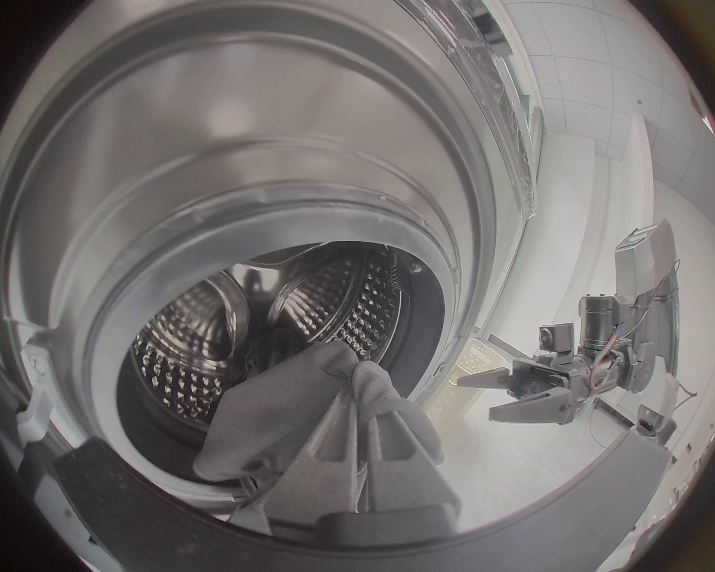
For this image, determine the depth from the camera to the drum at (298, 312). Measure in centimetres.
Around 39.7 centimetres.
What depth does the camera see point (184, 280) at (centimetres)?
4.8 centimetres from the camera.
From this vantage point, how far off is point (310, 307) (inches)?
16.2 inches or so.
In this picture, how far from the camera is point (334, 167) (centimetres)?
The depth is 6.6 centimetres.
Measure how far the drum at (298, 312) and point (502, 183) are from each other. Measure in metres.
Just about 0.392 metres.
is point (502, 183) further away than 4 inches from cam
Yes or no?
yes
